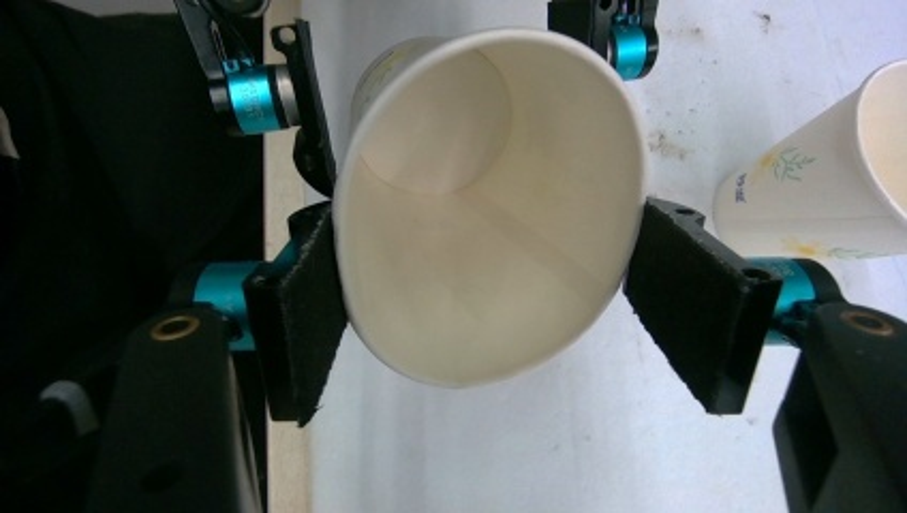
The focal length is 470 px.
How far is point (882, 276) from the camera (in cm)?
24.2
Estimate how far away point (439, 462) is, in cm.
18.1
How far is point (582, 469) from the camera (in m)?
0.19
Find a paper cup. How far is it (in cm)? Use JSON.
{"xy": [486, 214], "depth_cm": 15.0}
